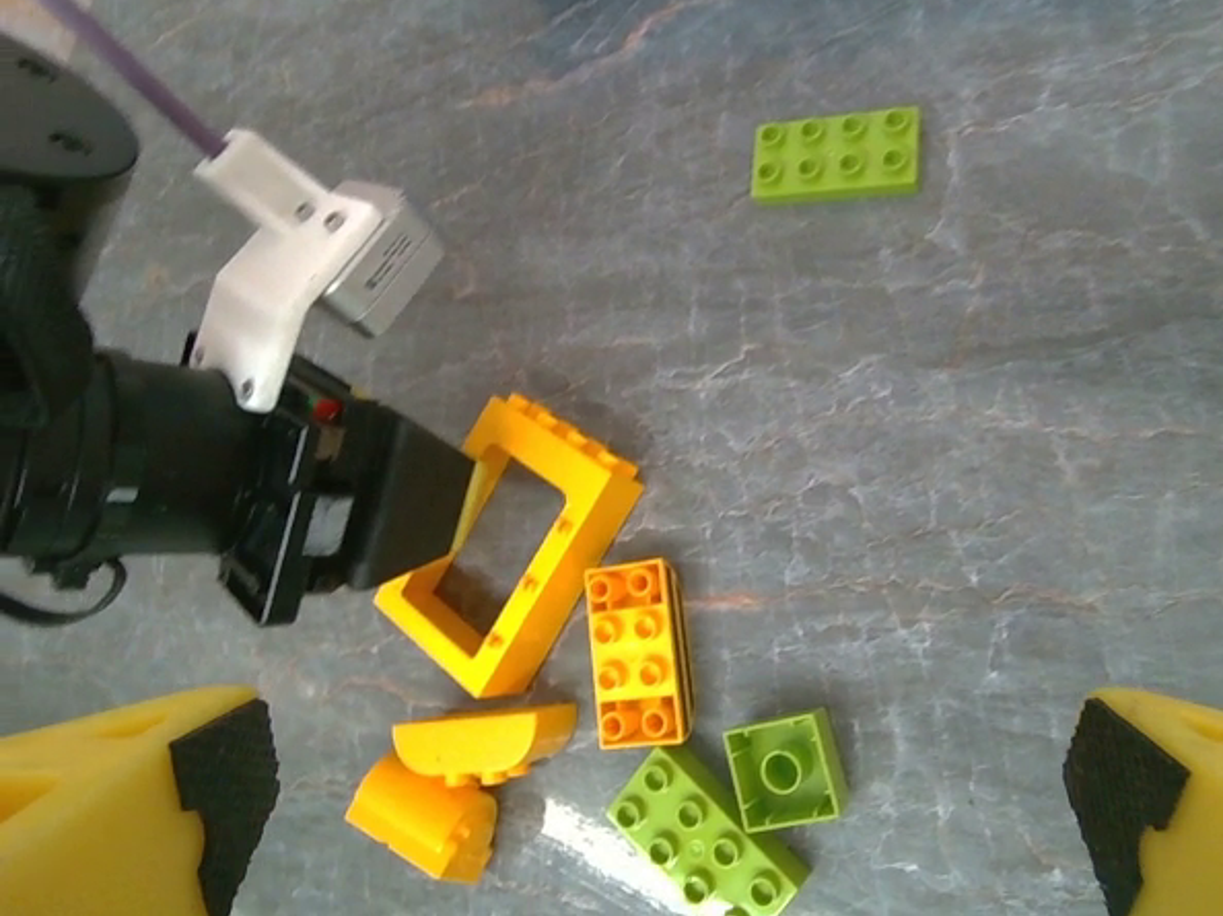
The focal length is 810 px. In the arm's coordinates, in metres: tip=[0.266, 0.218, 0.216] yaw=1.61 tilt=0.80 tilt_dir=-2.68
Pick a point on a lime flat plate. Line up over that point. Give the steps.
Lime flat plate: at (836, 153)
Going straight down, the gripper lands at: (903, 664)
Offset right in the picture ≈ -0.009 m
Offset up in the picture ≈ 0.190 m
Picture right, in the arm's axes = (cos(yaw), sin(yaw)) = (cos(1.61), sin(1.61)) = (-0.039, 0.999)
Picture up, in the arm's axes = (-sin(yaw), cos(yaw)) = (-0.999, -0.039)
Move = offset right · picture right + offset up · picture up = -0.009 · (-0.039, 0.999) + 0.190 · (-0.999, -0.039) = (-0.189, -0.016) m
Target = tip + move = (0.266, 0.218) + (-0.189, -0.016) = (0.077, 0.202) m
Distance to move = √((-0.189)² + (-0.016)²) = 0.190 m
Already lined up (within 0.02 m)? 0.190 ≥ 0.02, so no
